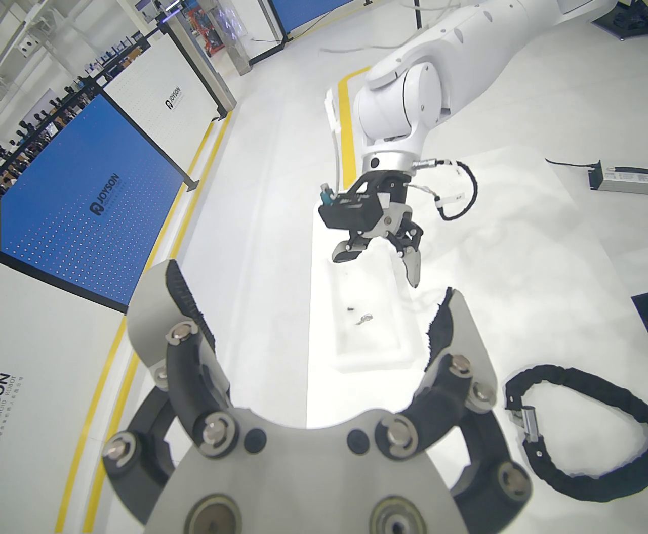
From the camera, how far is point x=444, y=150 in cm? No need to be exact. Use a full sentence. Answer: The depth of point x=444, y=150 is 153 cm.
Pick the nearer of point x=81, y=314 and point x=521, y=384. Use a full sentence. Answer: Between point x=81, y=314 and point x=521, y=384, the lens is nearest to point x=521, y=384.
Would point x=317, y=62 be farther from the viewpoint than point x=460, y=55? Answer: yep
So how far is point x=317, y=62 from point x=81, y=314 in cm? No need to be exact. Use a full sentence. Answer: The Euclidean distance from point x=317, y=62 to point x=81, y=314 measures 372 cm.
